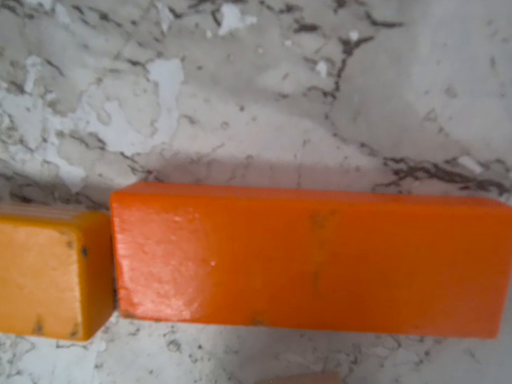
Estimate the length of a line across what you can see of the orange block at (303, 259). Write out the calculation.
Real span ≈ 8.8 cm
Edge pixels: (114, 251), (511, 269)
Apparent span = √((511 - 114)² + (269 - 251)²) = 397 px
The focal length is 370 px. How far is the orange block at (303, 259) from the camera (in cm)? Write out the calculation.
Distance from the camera = focal length × real span / apparent span = 370 × 8.8 / 397 = 8.2 cm
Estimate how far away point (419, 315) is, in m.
0.083
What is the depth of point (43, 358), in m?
0.108
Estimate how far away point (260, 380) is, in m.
0.107
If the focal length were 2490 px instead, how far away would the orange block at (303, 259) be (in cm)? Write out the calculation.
Distance from the camera = focal length × real span / apparent span = 2490 × 8.8 / 397 = 55.2 cm
